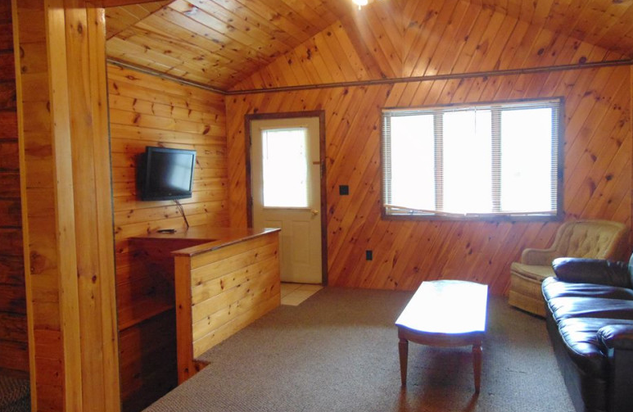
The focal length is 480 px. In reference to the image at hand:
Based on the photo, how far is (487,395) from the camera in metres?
2.75

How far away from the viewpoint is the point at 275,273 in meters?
4.73

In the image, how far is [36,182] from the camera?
2.01 meters

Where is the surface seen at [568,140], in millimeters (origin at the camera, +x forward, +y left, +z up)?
(4745, -2518, 654)

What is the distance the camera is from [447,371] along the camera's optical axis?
3.09m

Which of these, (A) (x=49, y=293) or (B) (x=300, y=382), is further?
(B) (x=300, y=382)

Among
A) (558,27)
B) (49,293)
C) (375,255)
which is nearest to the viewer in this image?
(49,293)

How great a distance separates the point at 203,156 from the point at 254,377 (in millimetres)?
2983

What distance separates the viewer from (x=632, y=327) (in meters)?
2.18

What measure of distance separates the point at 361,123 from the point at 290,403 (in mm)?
3434

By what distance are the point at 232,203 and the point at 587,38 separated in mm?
4180

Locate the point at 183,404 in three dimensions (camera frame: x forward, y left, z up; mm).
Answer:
(2734, 758, -1132)

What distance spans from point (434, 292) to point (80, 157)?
2644 millimetres

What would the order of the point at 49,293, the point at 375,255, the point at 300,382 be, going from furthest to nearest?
1. the point at 375,255
2. the point at 300,382
3. the point at 49,293

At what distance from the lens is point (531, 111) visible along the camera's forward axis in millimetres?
4848

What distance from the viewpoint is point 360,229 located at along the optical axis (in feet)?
17.9

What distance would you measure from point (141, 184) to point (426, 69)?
3.15 m

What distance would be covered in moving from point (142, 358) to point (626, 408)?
11.5ft

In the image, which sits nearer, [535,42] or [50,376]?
[50,376]

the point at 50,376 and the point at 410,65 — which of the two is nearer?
the point at 50,376

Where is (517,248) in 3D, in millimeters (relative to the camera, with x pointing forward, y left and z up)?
(4938, -2090, -442)

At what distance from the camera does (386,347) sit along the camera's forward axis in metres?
3.54

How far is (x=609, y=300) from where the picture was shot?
3117 mm
